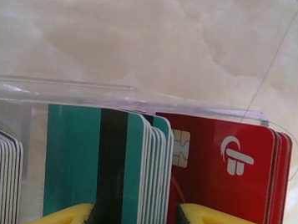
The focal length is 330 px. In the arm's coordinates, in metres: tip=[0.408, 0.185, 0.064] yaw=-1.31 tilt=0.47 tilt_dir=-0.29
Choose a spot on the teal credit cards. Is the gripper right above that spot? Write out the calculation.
Teal credit cards: at (74, 159)
Where the gripper would land: (139, 219)
Error right in the image ≈ -0.017 m
Error up in the image ≈ 0.015 m
Image right, in the arm's axes = (cos(yaw), sin(yaw)) = (cos(-1.31), sin(-1.31)) = (0.258, -0.966)
Image up, in the arm's axes = (-sin(yaw), cos(yaw)) = (0.966, 0.258)
Move = error right × image right + error up × image up = -0.017 × (0.258, -0.966) + 0.015 × (0.966, 0.258) = (0.010, 0.020) m
Target = tip + move = (0.408, 0.185) + (0.010, 0.020) = (0.418, 0.205) m
Length of the move = √(0.010² + 0.020²) = 0.022 m
Lined up (within 0.02 m)? 0.022 ≥ 0.02, so no
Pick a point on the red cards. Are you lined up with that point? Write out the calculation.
Red cards: at (228, 159)
Where the gripper would land: (139, 219)
Error right in the image ≈ 0.025 m
Error up in the image ≈ 0.017 m
Image right, in the arm's axes = (cos(yaw), sin(yaw)) = (cos(-1.31), sin(-1.31)) = (0.258, -0.966)
Image up, in the arm's axes = (-sin(yaw), cos(yaw)) = (0.966, 0.258)
Move = error right × image right + error up × image up = 0.025 × (0.258, -0.966) + 0.017 × (0.966, 0.258) = (0.023, -0.020) m
Target = tip + move = (0.408, 0.185) + (0.023, -0.020) = (0.431, 0.165) m
Length of the move = √(0.023² + (-0.020)²) = 0.030 m
Lined up (within 0.02 m)? 0.030 ≥ 0.02, so no
